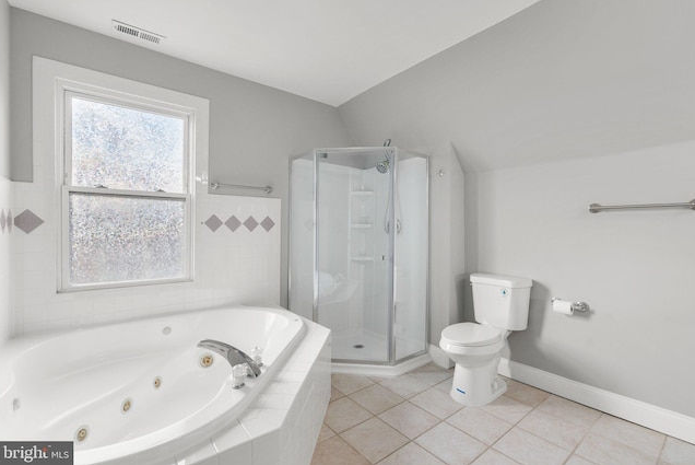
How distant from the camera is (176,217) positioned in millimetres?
2525

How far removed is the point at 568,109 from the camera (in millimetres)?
2079

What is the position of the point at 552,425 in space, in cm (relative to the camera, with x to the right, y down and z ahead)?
(123, 116, 201)

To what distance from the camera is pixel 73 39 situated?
80.9 inches

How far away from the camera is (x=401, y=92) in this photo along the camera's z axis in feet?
8.98

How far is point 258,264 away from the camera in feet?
9.36

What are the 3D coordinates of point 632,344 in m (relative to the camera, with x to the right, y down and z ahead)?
(1.75, 0.69, 2.06)

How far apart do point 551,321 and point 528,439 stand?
35.0 inches

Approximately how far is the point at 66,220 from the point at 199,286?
923 millimetres

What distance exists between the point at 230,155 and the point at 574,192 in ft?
8.37

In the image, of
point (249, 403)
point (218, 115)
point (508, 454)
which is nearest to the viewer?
point (249, 403)

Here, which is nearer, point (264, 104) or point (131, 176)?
point (131, 176)

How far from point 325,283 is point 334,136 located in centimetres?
151

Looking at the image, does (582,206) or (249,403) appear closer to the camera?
(249,403)

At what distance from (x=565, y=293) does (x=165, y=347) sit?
2786mm

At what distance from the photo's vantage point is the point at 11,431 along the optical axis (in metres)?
1.34

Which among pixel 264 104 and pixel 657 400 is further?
pixel 264 104

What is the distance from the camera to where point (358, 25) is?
200 centimetres

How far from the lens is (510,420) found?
6.74 feet

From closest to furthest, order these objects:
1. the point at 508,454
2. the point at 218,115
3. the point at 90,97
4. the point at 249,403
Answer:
the point at 249,403 < the point at 508,454 < the point at 90,97 < the point at 218,115

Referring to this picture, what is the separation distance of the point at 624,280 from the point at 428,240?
1.36 metres

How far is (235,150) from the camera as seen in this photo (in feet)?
8.93

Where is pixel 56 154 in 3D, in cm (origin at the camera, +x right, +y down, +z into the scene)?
(-178, -47, 204)
